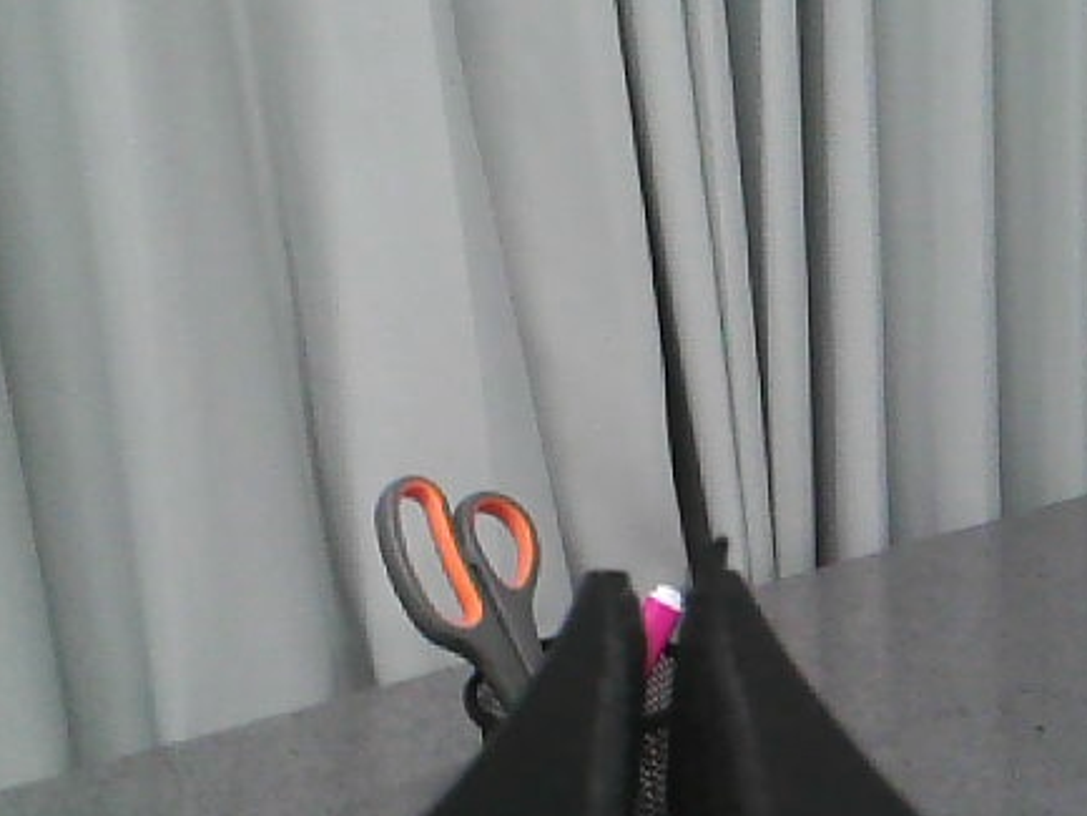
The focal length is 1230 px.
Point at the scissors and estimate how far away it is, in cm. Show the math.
Pixel: (495, 631)
Edge pixels: (399, 595), (532, 591)
Size in pixels = sqrt((532 - 399)^2 + (595 - 591)^2) = 133 px
Actual size: about 5.1 cm
Distance from the camera = focal length * actual size / size in pixels = 1230 * 5.1 / 133 = 47.2 cm
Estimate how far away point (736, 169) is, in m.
0.80
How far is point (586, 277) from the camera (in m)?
0.76
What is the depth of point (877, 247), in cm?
86.4
